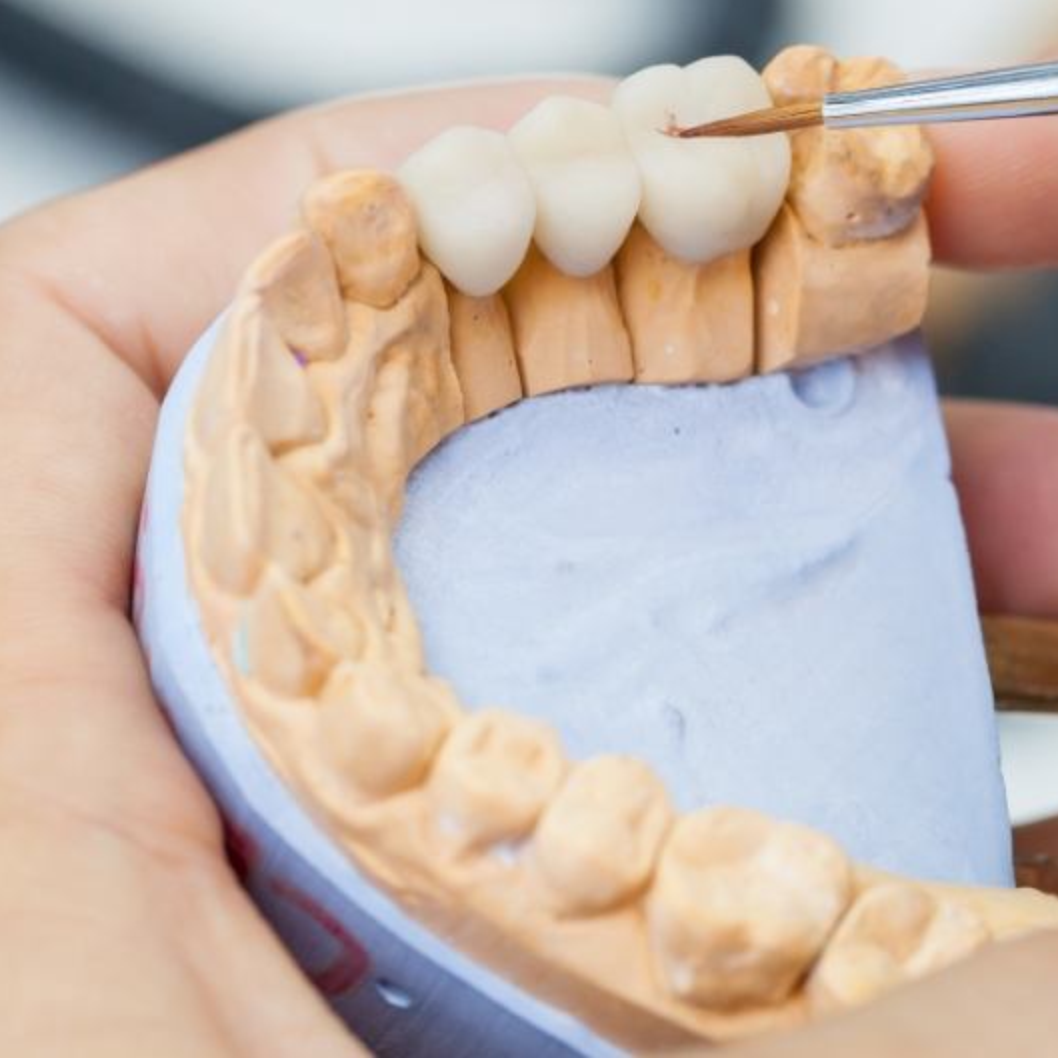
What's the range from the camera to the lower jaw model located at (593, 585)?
About 22.4 cm.
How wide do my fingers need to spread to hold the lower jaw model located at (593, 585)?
Maybe 5.9 cm.
